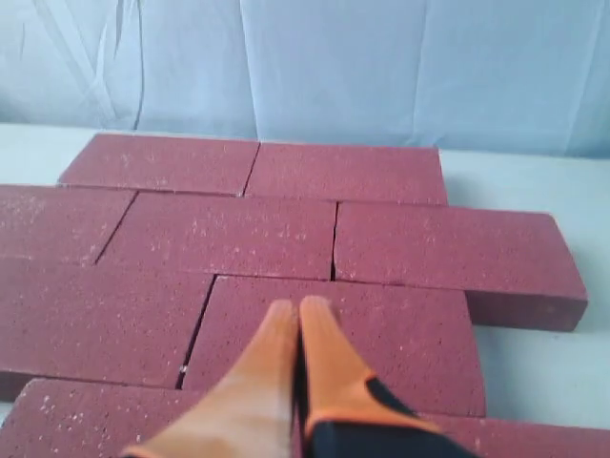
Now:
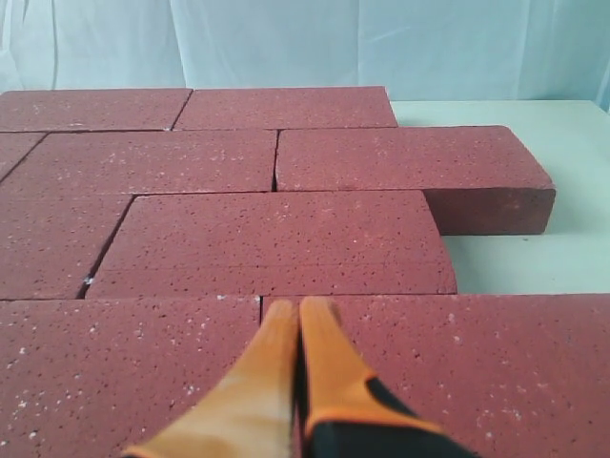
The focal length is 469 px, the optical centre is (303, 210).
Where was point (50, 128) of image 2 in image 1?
[140, 185]
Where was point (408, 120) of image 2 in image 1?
[459, 176]
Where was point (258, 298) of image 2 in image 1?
hidden
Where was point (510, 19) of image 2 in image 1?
[571, 83]
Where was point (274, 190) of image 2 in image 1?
[332, 279]
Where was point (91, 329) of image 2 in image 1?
hidden
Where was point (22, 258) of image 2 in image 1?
[130, 339]
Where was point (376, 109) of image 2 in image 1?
[428, 180]
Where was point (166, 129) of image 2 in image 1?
[238, 194]
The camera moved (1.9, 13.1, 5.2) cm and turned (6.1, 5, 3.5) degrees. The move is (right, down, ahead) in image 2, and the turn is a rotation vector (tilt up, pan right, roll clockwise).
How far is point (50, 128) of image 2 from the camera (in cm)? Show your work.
In image 1: (140, 185)
Lens distortion: small
With the camera's turn undone = (140, 185) rotated by (-6.1, -5, -3.5) degrees = (93, 247)
Disparity in y = 247 - 128 = 119 px
Pixels from centre = 247 - 210 = 37 px
Depth = (focal length · move down - pixels from centre · move ahead) / disparity = (469 · 13.1 - 37 · 5.2) / 119 = (6143.9 - 192.4) / 119 = 5951.5 / 119 = 50.0 cm
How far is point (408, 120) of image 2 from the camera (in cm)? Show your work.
In image 1: (459, 176)
Lens distortion: small
With the camera's turn undone = (459, 176) rotated by (-6.1, -5, -3.5) degrees = (414, 218)
Disparity in y = 218 - 120 = 98 px
Pixels from centre = 218 - 210 = 8 px
Depth = (focal length · move down - pixels from centre · move ahead) / disparity = (469 · 13.1 - 8 · 5.2) / 98 = (6143.9 - 41.6) / 98 = 6102.3 / 98 = 62.3 cm
